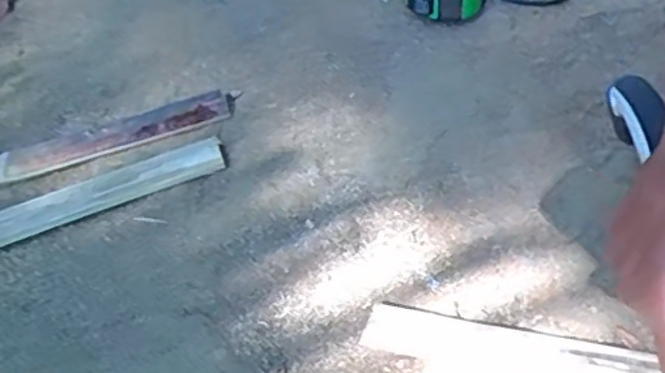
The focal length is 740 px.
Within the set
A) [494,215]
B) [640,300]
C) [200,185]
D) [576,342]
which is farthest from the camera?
[200,185]

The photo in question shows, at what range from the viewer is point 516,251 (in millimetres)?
555

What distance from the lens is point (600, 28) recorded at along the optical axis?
70.8 centimetres

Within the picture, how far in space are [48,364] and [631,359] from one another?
40.3 centimetres

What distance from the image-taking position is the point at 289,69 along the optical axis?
74.0cm

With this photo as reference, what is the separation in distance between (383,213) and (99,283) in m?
0.233

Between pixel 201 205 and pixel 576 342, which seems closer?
pixel 576 342

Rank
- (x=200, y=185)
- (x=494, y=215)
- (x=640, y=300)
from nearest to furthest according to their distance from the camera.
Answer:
(x=640, y=300), (x=494, y=215), (x=200, y=185)

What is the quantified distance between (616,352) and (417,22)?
398 mm

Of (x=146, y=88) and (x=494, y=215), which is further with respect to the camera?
(x=146, y=88)

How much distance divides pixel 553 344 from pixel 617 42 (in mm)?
331

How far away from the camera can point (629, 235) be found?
38.0cm

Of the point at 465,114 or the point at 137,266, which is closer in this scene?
the point at 137,266

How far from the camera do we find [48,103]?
777mm

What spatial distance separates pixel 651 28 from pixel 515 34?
0.124m

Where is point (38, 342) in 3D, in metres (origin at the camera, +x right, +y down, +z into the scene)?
(-0.221, 0.117, 0.556)

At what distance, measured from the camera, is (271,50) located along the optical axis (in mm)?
762

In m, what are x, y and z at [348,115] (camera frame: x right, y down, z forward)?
(0.014, -0.064, 0.671)

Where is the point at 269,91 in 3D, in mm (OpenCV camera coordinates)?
(-60, -91, 719)

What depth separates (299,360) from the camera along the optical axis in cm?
52.1

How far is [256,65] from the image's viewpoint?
0.749 meters

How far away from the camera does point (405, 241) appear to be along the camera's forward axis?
58.2 centimetres

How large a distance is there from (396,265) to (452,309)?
0.189ft
